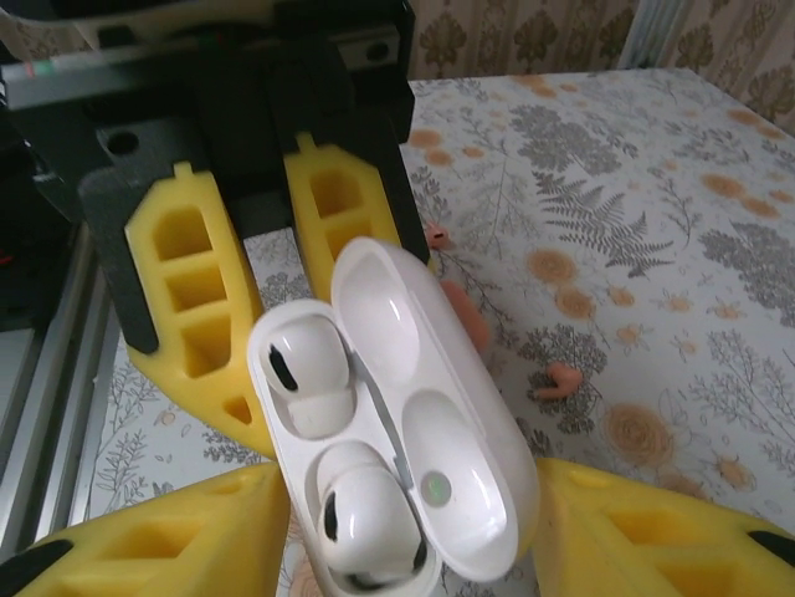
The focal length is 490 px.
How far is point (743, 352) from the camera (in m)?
0.34
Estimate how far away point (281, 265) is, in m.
0.38
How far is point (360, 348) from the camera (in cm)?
9.1
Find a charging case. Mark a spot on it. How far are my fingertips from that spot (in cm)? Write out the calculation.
Where the fingertips would meet: at (407, 483), depth ≈ 9.3 cm
Charging case: at (429, 411), depth ≈ 7.9 cm
Ahead = object depth - fingertip depth = 7.9 - 9.3 = -1.4 cm
Right of the fingertips ≈ 0.3 cm
Down from the fingertips ≈ -1.7 cm
Total distance = sqrt(ahead^2 + right^2 + down^2) = sqrt((-1.4)^2 + 0.3^2 + (-1.7)^2) = 2.2 cm
